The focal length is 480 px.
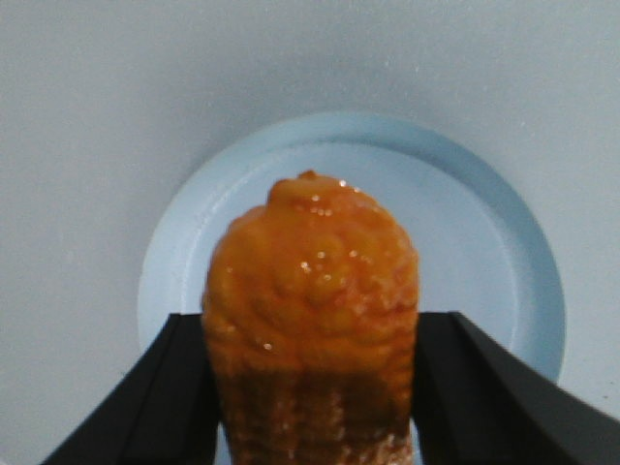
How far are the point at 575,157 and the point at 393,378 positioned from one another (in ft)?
0.554

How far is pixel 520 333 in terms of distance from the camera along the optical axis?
0.731 feet

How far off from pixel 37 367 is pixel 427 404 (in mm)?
234

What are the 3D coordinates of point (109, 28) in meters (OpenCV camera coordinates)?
(-0.095, -0.093, 0.232)

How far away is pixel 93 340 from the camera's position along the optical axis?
25.0 cm

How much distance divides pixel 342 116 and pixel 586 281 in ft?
0.440

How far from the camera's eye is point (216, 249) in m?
0.095

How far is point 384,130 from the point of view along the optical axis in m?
0.221

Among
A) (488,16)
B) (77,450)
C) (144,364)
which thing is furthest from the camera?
(488,16)

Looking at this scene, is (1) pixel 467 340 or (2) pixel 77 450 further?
(1) pixel 467 340

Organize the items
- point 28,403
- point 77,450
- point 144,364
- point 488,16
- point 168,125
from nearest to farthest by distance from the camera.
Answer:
point 77,450 → point 144,364 → point 488,16 → point 168,125 → point 28,403

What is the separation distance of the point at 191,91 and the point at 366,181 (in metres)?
0.095

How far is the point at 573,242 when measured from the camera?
0.218m

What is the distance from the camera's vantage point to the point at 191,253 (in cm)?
23.4

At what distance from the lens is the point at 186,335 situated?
10.2 centimetres

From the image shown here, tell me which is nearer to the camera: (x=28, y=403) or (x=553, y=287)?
(x=553, y=287)

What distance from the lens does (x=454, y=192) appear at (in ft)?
0.722

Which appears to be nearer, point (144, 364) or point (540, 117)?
point (144, 364)

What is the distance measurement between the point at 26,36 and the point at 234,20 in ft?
0.343

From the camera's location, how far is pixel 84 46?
23.4 centimetres

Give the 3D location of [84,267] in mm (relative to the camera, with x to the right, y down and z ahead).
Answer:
(-114, 24, 247)

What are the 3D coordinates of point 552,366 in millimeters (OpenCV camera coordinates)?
(114, 67, 224)

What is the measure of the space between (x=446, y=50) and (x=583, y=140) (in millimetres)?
73
